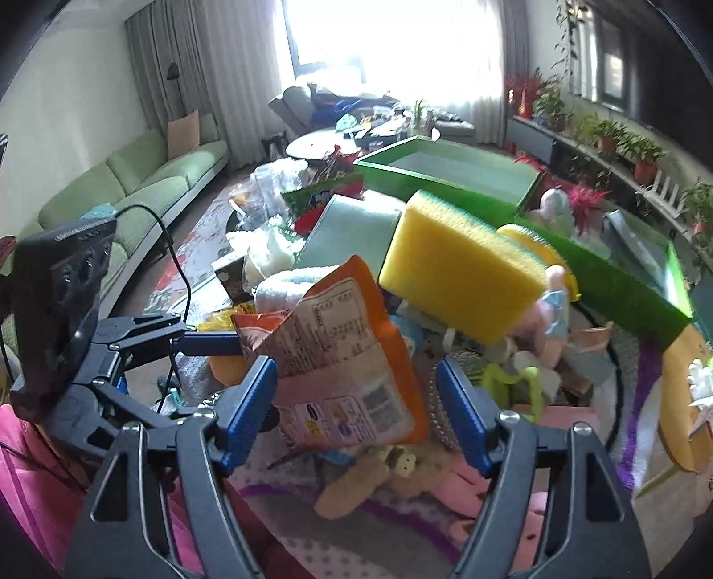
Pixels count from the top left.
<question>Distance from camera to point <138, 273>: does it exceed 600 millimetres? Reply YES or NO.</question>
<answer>YES</answer>
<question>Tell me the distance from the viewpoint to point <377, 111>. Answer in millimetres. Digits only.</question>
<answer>1207</answer>
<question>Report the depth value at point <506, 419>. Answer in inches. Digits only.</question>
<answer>2.8</answer>
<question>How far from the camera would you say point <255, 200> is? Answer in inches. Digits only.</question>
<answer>30.4</answer>
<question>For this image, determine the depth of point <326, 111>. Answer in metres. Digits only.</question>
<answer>1.485</answer>
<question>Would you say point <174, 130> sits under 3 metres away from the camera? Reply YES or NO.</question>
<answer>YES</answer>
